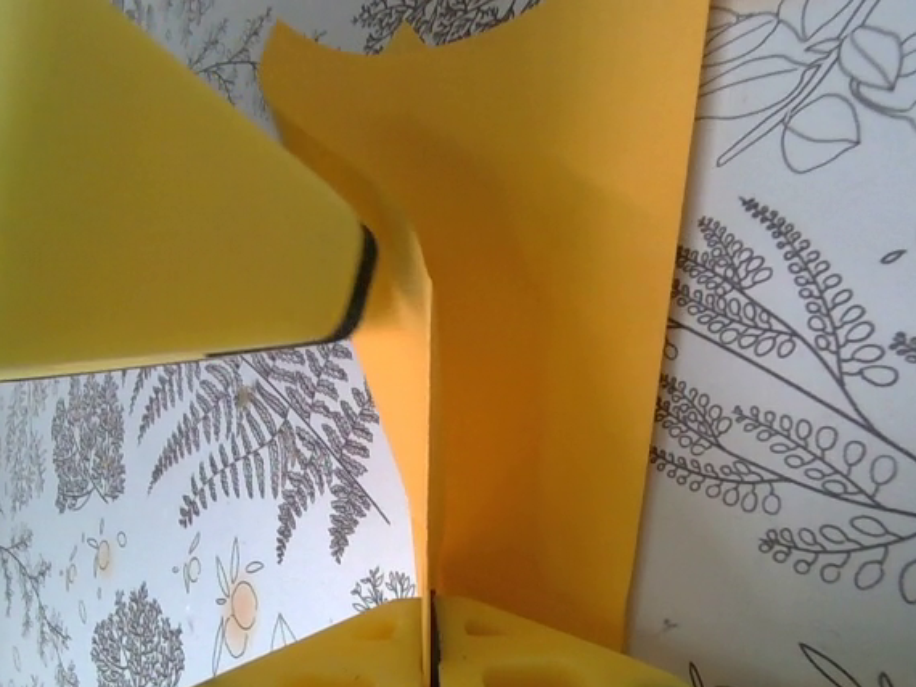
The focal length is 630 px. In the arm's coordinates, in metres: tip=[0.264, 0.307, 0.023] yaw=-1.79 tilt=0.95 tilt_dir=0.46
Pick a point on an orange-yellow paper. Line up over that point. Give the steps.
Orange-yellow paper: pixel (526, 143)
Spot straight below the gripper: (477, 617)
Error right in the image ≈ 0.019 m
Error up in the image ≈ 0.075 m
Image right, in the arm's axes = (cos(yaw), sin(yaw)) = (cos(-1.79), sin(-1.79)) = (-0.217, -0.976)
Image up, in the arm's axes = (-sin(yaw), cos(yaw)) = (0.976, -0.217)
Move = error right · image right + error up · image up = 0.019 · (-0.217, -0.976) + 0.075 · (0.976, -0.217) = (0.069, -0.035) m
Goal = tip + move = (0.264, 0.307) + (0.069, -0.035) = (0.333, 0.272) m
Length of the move = √(0.069² + (-0.035)²) = 0.077 m
Already lined up (within 0.02 m)? 0.077 ≥ 0.02, so no
